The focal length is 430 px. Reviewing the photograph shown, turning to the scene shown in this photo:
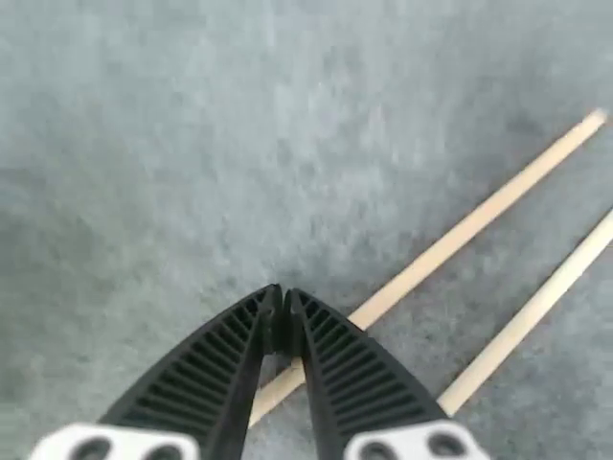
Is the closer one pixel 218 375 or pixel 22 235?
pixel 218 375

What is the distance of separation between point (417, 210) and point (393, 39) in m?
0.063

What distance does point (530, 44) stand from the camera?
156mm

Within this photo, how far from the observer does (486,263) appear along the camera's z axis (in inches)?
5.62

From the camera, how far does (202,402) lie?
8.7 cm

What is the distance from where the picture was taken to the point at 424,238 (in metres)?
0.145

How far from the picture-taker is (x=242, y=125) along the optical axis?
151 millimetres

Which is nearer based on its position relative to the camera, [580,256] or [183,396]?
[183,396]

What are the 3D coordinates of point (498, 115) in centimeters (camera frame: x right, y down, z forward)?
(6.5, -4.1, 15.4)

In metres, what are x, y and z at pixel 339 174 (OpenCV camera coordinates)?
(0.008, -0.019, 0.149)

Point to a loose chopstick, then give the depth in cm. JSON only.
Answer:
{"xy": [460, 236], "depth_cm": 14.4}

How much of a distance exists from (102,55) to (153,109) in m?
0.030

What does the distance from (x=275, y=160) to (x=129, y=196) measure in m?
0.050

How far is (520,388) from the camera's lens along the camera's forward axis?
135mm

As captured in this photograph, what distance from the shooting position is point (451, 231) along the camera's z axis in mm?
144

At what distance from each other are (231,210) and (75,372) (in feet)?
0.225

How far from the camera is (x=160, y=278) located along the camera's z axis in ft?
0.458
